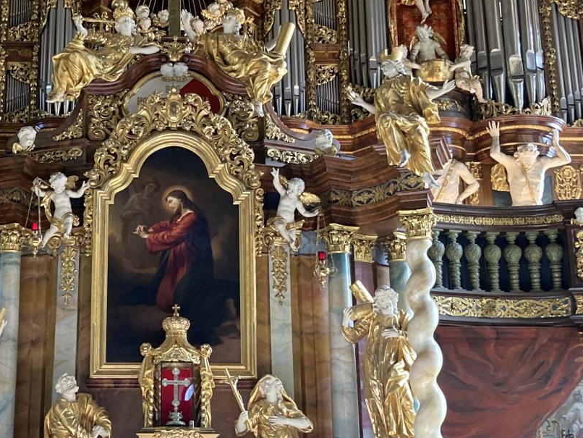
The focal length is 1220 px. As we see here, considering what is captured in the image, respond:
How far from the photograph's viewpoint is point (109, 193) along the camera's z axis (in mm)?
12023

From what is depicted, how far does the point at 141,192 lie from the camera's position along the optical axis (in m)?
12.1

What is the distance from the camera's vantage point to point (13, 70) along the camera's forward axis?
47.5ft

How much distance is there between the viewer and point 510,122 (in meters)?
13.9

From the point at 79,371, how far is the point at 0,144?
2.96m

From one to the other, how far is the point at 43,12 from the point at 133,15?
1.51m

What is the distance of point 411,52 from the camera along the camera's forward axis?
14.8 meters

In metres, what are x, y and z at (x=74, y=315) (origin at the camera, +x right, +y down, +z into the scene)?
(-2.11, 0.94, 11.74)

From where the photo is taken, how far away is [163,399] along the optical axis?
11205mm

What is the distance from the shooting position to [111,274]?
1182 centimetres

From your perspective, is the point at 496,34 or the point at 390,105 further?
the point at 496,34

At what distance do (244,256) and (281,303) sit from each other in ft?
1.92

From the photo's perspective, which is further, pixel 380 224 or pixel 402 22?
pixel 402 22

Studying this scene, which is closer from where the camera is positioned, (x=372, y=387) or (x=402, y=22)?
(x=372, y=387)

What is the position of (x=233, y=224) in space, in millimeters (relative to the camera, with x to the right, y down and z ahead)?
(-571, 57, 12057)

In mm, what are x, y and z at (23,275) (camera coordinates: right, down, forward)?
(-2664, 564, 11961)

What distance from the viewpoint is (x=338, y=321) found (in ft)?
39.9

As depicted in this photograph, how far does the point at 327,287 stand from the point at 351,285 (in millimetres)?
482

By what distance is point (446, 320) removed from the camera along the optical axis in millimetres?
12565

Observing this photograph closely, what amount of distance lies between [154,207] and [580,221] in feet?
14.2

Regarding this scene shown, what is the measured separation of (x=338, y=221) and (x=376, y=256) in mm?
590
